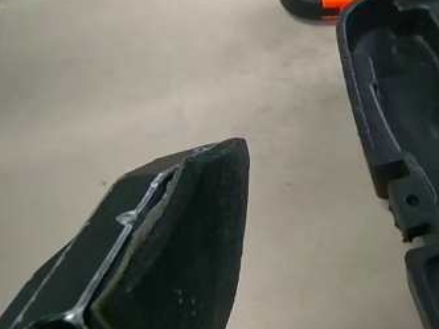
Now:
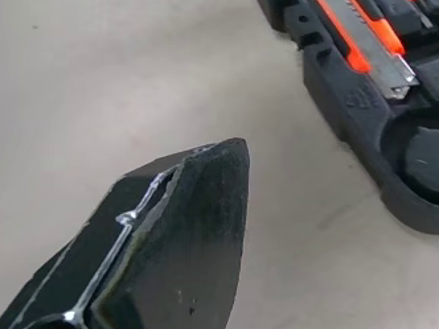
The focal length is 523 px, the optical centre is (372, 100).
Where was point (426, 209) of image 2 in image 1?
out of view
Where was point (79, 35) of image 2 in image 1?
hidden
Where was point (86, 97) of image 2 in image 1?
hidden
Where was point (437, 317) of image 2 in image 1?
out of view
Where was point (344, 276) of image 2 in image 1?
out of view
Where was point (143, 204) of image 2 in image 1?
on the gripper
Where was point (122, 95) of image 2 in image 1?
hidden
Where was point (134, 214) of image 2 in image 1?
on the gripper
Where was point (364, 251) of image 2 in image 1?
out of view
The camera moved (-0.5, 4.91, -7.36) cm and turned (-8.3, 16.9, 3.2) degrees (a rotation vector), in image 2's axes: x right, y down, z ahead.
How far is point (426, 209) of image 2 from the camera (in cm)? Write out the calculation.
Same point in image 1: out of view, so can't triangulate
Estimated depth: about 21.5 cm
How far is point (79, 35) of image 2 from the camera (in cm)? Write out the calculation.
Same point in image 1: hidden, so can't triangulate
Estimated depth: about 25.6 cm
